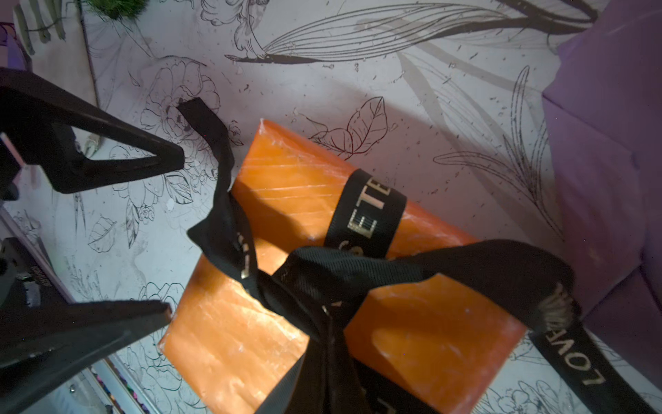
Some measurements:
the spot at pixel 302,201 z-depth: 4.0 inches
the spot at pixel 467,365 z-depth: 3.3 inches
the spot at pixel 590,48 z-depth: 3.8 inches
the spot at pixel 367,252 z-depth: 3.7 inches
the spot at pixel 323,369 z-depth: 2.7 inches
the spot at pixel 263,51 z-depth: 8.1 inches
